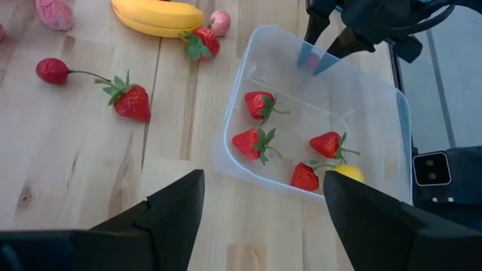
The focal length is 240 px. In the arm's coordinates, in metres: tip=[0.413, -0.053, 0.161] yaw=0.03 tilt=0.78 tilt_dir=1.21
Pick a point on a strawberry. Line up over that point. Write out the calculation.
Strawberry: pixel (132, 102)
Where the gripper would land: (200, 207)
Gap right in the image: about -0.073 m
Gap up in the image: about 0.086 m
Image right, in the arm's axes = (cos(yaw), sin(yaw)) = (cos(0.03), sin(0.03)) = (1.000, 0.030)
Image up, in the arm's axes = (-sin(yaw), cos(yaw)) = (-0.030, 1.000)
Move = gap right * image right + gap up * image up = -0.073 * (1.000, 0.030) + 0.086 * (-0.030, 1.000) = (-0.076, 0.084) m
Target = tip + move = (0.413, -0.053) + (-0.076, 0.084) = (0.337, 0.031) m
Distance to move = sqrt((-0.076)^2 + 0.084^2) = 0.113 m
Lined up already (within 0.02 m)? 0.113 >= 0.02, so no
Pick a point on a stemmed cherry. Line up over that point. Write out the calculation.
Stemmed cherry: pixel (53, 71)
Where the gripper would land: (200, 207)
Gap right in the image: about -0.139 m
Gap up in the image: about 0.105 m
Image right, in the arm's axes = (cos(yaw), sin(yaw)) = (cos(0.03), sin(0.03)) = (1.000, 0.030)
Image up, in the arm's axes = (-sin(yaw), cos(yaw)) = (-0.030, 1.000)
Move = gap right * image right + gap up * image up = -0.139 * (1.000, 0.030) + 0.105 * (-0.030, 1.000) = (-0.142, 0.101) m
Target = tip + move = (0.413, -0.053) + (-0.142, 0.101) = (0.271, 0.048) m
Distance to move = sqrt((-0.142)^2 + 0.101^2) = 0.174 m
Lined up already (within 0.02 m)? 0.174 >= 0.02, so no
